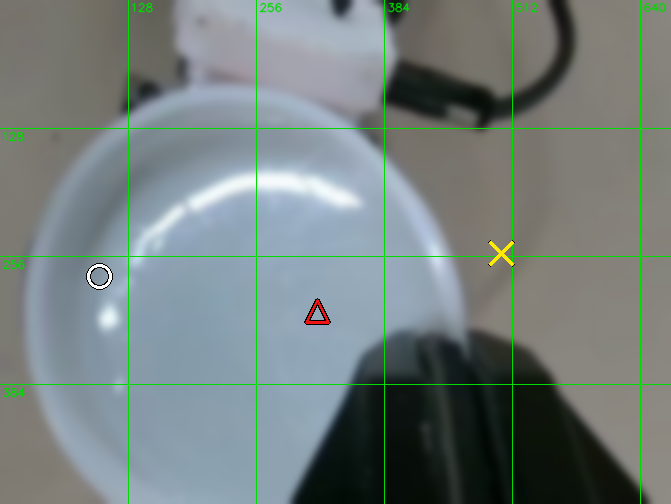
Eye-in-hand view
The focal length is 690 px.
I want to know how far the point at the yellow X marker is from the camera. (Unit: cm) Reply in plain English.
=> Around 28.8 cm.
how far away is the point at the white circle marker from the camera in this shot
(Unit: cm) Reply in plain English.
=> 11.8 cm.
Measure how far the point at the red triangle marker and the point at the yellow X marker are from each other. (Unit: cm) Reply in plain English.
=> About 18.7 cm.
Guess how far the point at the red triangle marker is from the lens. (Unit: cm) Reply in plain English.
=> The camera is 11.6 cm from the point at the red triangle marker.
